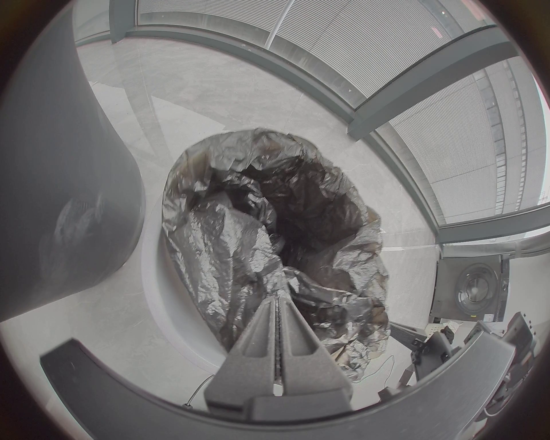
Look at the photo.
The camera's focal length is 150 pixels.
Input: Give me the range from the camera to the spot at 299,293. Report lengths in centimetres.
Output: 13.8
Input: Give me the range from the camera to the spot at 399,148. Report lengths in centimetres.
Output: 64.3
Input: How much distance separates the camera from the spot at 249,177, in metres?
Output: 0.125
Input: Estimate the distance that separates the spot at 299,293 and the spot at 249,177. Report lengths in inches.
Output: 4.7
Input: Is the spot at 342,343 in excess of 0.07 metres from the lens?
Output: Yes
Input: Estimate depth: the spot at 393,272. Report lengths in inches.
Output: 22.9
